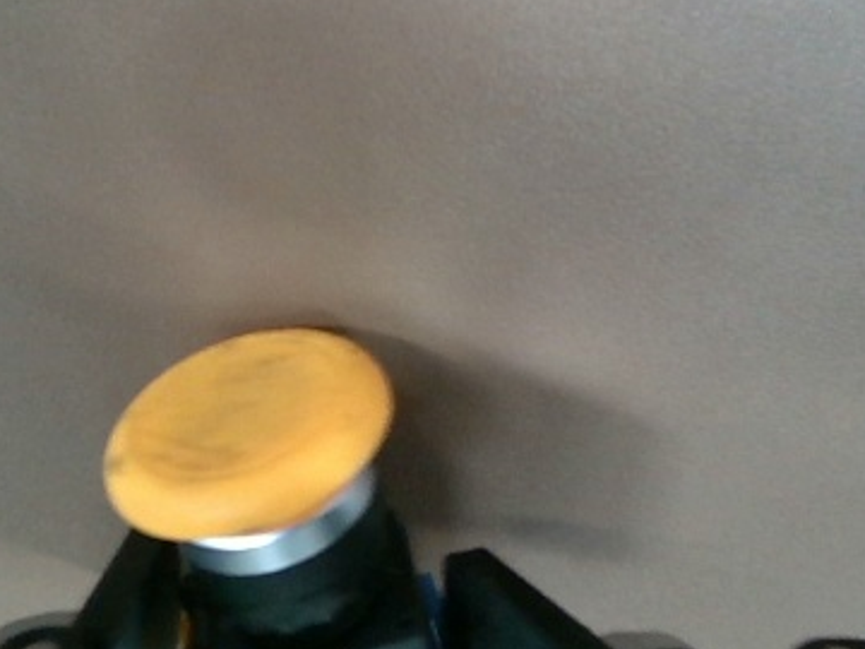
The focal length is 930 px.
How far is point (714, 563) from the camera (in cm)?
15.8
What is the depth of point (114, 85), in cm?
12.4
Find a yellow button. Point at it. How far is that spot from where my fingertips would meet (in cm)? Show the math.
Where the fingertips would meet: pixel (321, 564), depth ≈ 16.4 cm
Yellow button: pixel (258, 429), depth ≈ 12.1 cm
Forward = object depth - fingertip depth = 12.1 - 16.4 = -4.3 cm
Right of the fingertips ≈ -0.5 cm
Down from the fingertips ≈ -3.4 cm
Distance = √(forward² + right² + down²) = √((-4.3)² + (-0.5)² + (-3.4)²) = 5.5 cm
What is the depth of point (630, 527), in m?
0.15
